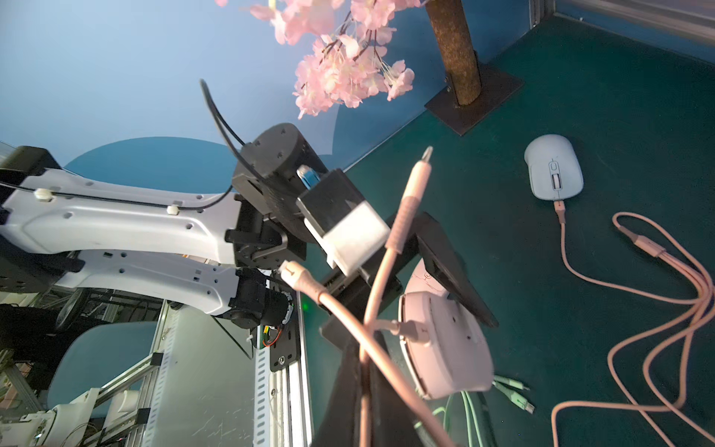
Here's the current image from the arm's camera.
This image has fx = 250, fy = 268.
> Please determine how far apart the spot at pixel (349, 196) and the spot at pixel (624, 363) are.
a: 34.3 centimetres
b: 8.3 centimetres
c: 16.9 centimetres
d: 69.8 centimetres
a
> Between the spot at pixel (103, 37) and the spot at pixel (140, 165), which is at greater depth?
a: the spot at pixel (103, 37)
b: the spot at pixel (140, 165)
b
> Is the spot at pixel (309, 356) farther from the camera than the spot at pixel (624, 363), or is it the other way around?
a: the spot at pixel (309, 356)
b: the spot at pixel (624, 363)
a
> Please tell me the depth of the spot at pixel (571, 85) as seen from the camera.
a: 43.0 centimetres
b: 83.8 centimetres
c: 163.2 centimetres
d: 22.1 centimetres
a
